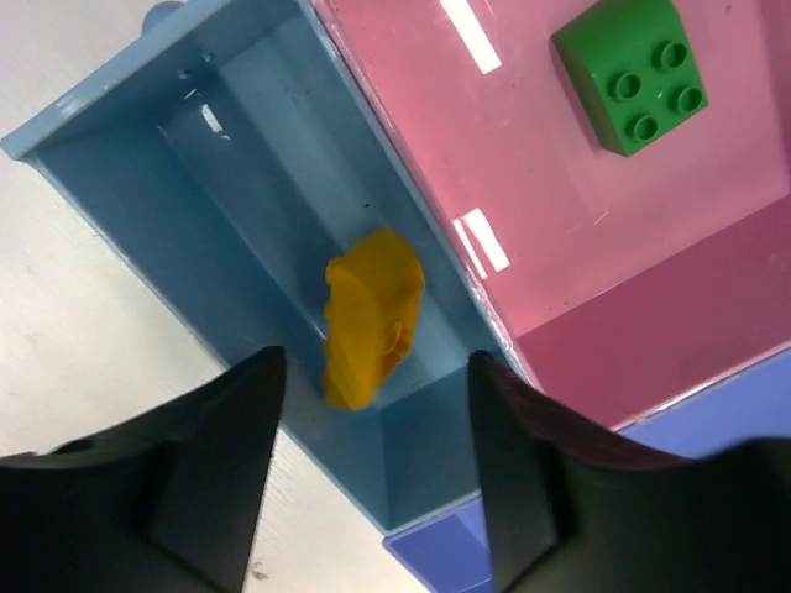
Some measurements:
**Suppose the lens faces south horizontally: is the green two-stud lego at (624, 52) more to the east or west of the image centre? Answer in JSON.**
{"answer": "west"}

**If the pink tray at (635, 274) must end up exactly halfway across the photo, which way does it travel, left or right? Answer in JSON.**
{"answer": "left"}

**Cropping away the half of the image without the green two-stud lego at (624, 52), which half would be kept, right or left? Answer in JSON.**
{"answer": "right"}

